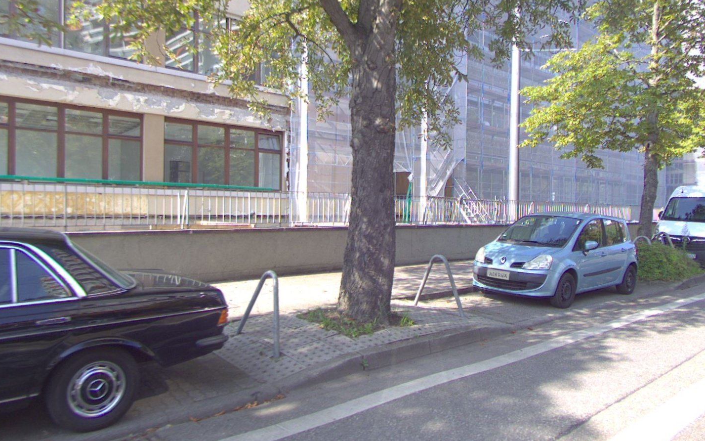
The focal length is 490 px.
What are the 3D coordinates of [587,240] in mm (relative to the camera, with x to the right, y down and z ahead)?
(4127, 326, 8795)

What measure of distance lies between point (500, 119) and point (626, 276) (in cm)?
1965

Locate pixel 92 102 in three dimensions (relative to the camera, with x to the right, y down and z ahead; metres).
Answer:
(-8.61, -3.73, 15.80)

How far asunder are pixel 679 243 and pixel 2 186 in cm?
1936

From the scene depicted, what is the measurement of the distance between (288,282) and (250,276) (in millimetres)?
912

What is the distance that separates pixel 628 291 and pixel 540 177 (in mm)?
22274

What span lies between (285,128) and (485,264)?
1381cm

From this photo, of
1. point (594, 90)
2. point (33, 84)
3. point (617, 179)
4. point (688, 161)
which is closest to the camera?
point (594, 90)

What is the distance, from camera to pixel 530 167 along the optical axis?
99.4 ft

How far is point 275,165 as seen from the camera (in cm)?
2196

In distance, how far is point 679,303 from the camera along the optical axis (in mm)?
8911

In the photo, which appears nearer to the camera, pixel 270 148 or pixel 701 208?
pixel 701 208

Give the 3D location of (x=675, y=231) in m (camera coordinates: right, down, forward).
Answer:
(9.16, 0.30, 14.29)

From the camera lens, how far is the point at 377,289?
876 centimetres

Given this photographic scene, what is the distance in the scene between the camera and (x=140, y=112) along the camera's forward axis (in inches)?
670

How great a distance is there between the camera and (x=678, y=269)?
1181 centimetres

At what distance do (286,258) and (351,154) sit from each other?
1374 centimetres

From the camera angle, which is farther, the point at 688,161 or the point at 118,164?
the point at 688,161

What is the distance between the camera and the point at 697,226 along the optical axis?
14.0 metres

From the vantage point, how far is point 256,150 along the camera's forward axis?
65.8 feet

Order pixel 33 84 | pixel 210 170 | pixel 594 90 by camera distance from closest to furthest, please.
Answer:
pixel 594 90 → pixel 33 84 → pixel 210 170

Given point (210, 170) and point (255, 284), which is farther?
point (210, 170)

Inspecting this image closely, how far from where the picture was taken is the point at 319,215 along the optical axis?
35.6ft
